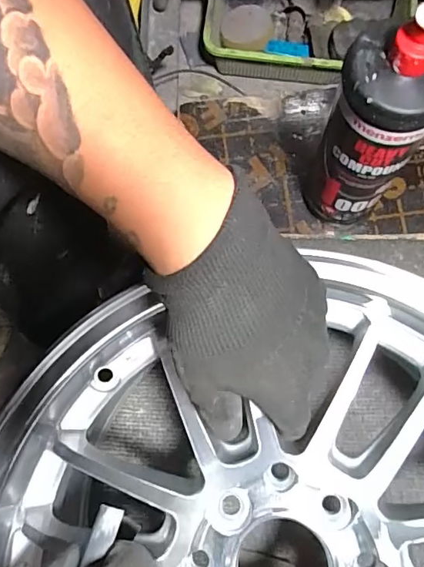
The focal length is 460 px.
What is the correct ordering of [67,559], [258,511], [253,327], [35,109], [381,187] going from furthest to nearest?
[381,187]
[258,511]
[67,559]
[253,327]
[35,109]

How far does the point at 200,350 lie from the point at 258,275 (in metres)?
0.04

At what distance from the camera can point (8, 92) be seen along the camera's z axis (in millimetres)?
180

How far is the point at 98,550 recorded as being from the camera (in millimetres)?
245

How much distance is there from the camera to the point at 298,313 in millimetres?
226

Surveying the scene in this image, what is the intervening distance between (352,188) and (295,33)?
17.66 inches

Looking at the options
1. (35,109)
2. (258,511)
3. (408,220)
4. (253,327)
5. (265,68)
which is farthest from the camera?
(265,68)

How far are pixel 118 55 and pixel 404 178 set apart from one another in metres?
0.42

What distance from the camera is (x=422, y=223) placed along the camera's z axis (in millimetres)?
511

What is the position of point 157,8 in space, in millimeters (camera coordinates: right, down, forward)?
(-77, -393, 656)

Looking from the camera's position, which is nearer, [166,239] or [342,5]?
[166,239]

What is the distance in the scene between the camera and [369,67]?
0.30m

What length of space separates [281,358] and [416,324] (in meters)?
0.14

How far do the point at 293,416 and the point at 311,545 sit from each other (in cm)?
25.6

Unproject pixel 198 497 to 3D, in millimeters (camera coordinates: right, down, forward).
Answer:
(-8, 136, 300)

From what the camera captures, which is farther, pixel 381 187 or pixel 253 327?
pixel 381 187

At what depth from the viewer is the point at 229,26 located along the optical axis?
2.376ft

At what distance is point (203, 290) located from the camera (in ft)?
0.62

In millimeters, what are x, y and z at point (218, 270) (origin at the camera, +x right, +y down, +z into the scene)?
(3, -6, 188)

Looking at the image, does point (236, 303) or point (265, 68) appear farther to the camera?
point (265, 68)

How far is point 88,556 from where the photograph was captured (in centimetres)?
24.4

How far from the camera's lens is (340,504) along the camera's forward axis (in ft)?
1.04

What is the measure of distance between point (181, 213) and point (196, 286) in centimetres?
3.0
